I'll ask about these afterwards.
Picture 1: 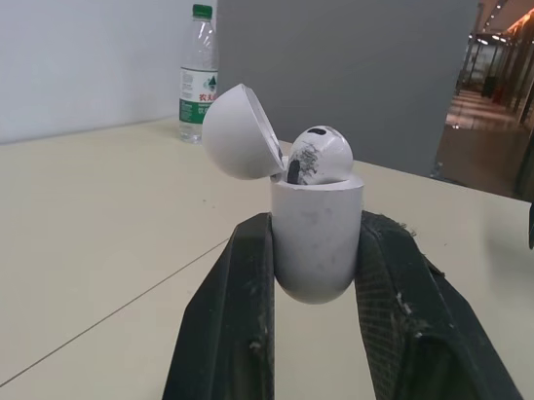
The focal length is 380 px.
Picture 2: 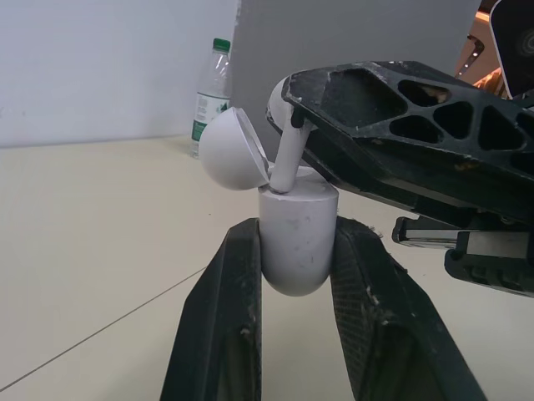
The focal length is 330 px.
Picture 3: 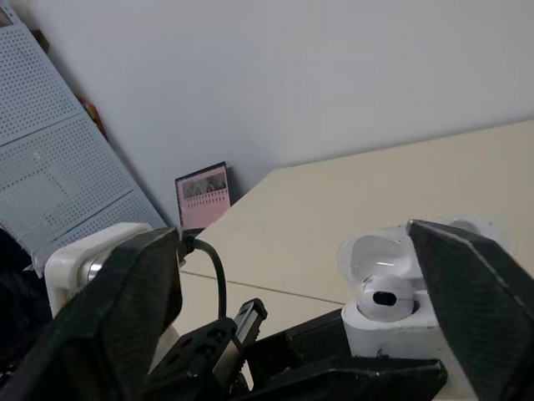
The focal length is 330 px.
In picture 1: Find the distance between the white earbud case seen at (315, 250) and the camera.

80 millimetres

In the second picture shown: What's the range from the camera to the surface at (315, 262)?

81 millimetres

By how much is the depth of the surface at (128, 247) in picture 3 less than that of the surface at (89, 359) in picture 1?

146 millimetres

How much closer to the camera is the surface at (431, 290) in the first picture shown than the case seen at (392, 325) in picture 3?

42 millimetres

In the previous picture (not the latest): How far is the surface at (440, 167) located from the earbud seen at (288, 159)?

33 millimetres

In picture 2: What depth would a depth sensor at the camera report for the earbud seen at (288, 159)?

77 millimetres

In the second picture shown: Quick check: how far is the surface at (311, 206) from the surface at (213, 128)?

30 millimetres

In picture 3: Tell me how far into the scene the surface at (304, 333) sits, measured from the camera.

152 millimetres

